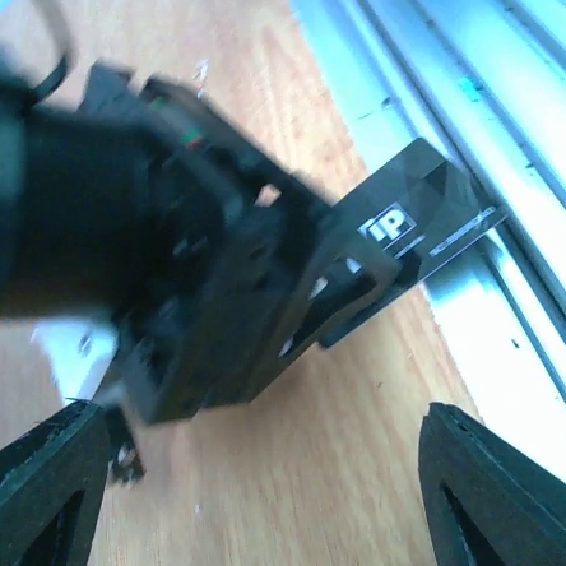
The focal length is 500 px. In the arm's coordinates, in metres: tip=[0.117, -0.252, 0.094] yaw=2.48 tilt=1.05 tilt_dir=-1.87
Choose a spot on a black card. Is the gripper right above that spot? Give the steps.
Black card: at (418, 205)
Going straight down, the gripper lands at: (407, 472)
Error right in the image ≈ 0.019 m
Error up in the image ≈ 0.091 m
Image right, in the arm's axes = (cos(yaw), sin(yaw)) = (cos(2.48), sin(2.48)) = (-0.789, 0.614)
Image up, in the arm's axes = (-sin(yaw), cos(yaw)) = (-0.614, -0.789)
Move = error right * image right + error up * image up = 0.019 * (-0.789, 0.614) + 0.091 * (-0.614, -0.789) = (-0.071, -0.060) m
Target = tip + move = (0.117, -0.252) + (-0.071, -0.060) = (0.046, -0.312) m
Distance to move = sqrt((-0.071)^2 + (-0.060)^2) = 0.093 m
Lined up (within 0.02 m)? 0.093 >= 0.02, so no
